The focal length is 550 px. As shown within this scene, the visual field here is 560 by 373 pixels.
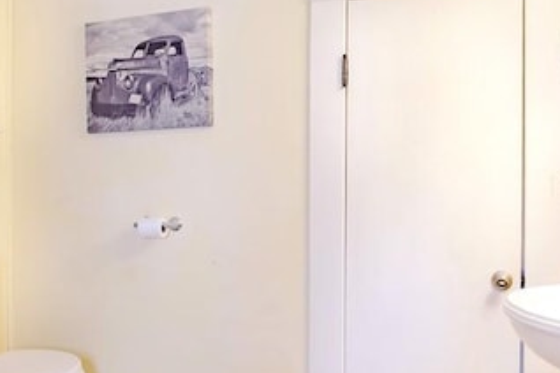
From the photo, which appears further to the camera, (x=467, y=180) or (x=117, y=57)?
(x=117, y=57)

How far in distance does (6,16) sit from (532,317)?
2.68m

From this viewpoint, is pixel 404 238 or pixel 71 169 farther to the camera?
pixel 71 169

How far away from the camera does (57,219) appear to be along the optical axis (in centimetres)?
268

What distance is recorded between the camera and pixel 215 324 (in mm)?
2397

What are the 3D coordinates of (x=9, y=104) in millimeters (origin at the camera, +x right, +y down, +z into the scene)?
(-1340, -408, 2755)

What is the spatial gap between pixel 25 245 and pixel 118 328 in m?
0.65

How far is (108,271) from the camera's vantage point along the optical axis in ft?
8.49

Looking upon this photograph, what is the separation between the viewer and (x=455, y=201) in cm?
201

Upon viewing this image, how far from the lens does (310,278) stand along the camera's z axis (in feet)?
7.22

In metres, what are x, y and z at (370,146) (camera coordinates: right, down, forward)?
(0.35, -0.15, 2.11)

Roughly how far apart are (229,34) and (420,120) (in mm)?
879

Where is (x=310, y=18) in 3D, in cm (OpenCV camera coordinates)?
(12, -67, 218)

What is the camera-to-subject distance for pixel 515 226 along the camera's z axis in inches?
76.7

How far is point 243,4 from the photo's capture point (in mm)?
2302

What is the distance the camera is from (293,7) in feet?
7.30

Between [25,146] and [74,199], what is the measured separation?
39 centimetres

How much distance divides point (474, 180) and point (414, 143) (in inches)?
10.0

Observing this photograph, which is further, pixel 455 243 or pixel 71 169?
pixel 71 169

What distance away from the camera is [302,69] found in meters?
2.22

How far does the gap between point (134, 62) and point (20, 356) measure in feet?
4.45
